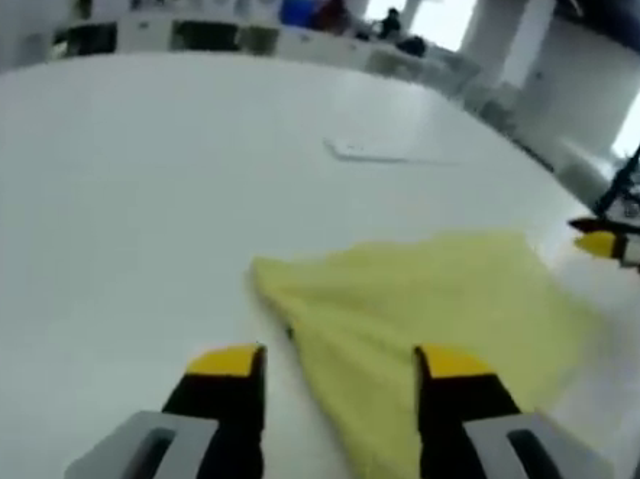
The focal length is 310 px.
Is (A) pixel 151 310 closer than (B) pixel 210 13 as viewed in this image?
Yes

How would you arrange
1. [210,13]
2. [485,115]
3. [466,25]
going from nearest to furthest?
1. [210,13]
2. [485,115]
3. [466,25]

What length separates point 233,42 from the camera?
2502 millimetres

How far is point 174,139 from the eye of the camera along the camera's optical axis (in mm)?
350

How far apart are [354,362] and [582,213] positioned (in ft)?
2.592

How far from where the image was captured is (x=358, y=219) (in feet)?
1.065

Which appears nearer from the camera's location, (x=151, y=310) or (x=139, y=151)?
(x=151, y=310)

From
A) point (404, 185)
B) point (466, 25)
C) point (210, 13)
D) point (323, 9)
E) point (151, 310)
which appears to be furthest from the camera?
point (466, 25)

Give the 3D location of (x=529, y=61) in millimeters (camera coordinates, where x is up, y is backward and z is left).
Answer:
(2466, -3035, -2924)

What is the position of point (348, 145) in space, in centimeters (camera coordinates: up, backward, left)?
(14.4, -45.7, -4.3)

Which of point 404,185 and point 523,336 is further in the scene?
point 404,185

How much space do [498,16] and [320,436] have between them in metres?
4.743

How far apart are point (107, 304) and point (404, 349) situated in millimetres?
218

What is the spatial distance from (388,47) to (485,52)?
2.025 m

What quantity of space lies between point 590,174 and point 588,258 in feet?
5.884

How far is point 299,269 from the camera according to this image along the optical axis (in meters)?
0.245

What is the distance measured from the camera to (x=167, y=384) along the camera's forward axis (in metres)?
0.156

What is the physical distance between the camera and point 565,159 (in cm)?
166.3

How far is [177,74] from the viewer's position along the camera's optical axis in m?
0.533

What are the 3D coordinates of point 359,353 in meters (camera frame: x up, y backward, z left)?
(-0.079, -0.200, -0.026)

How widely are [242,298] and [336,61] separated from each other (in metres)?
2.354

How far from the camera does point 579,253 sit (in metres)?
0.419

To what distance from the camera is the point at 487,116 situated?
9.799ft
